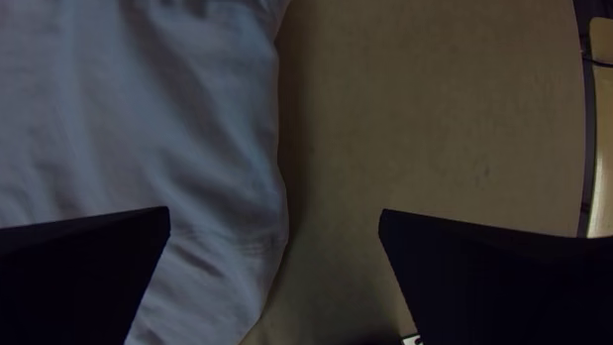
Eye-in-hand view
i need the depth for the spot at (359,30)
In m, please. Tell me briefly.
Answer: The depth of the spot at (359,30) is 0.215m.
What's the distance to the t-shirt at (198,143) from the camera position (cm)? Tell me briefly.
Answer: The camera sees the t-shirt at (198,143) at a depth of 21.2cm.
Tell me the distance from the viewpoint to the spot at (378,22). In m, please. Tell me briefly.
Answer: The z-distance from the camera to the spot at (378,22) is 0.215m.
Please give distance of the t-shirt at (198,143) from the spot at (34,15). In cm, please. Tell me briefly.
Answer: The distance from the t-shirt at (198,143) to the spot at (34,15) is 16.7cm.
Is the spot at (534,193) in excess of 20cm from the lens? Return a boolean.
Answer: true
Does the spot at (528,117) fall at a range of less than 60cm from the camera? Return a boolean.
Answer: true
